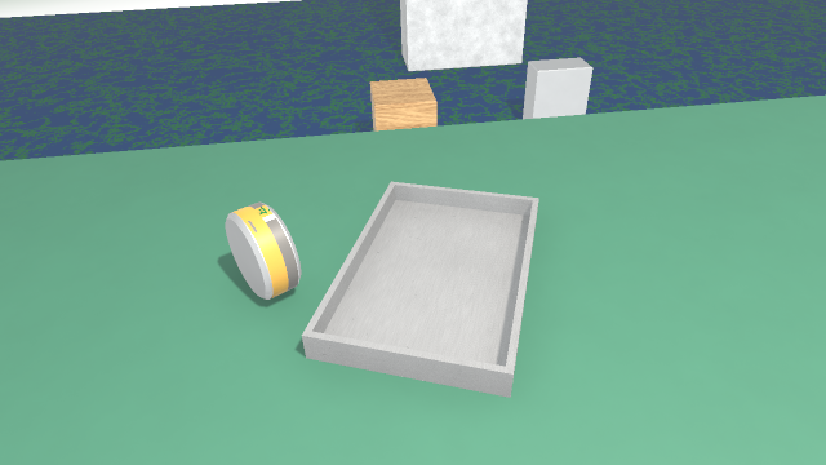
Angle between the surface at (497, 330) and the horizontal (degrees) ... 0
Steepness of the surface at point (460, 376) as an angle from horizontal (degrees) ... 90
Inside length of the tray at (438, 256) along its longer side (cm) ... 23
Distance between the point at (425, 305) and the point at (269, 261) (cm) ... 14
